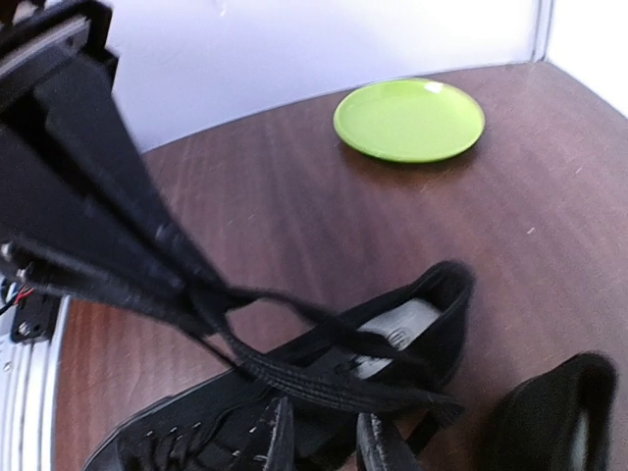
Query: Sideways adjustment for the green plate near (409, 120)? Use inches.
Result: 3.6 in to the right
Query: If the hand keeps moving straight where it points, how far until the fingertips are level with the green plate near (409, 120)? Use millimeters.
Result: 283 mm
